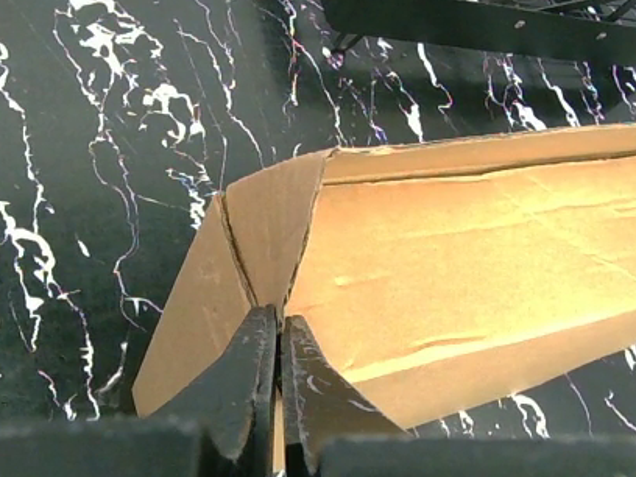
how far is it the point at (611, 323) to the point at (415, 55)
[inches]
~13.2 in
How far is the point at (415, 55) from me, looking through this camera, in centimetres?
~50.0 cm
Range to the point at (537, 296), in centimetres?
~19.9 cm
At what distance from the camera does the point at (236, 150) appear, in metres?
~0.390 m
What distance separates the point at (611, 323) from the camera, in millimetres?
~218 mm
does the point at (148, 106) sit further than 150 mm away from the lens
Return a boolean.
True
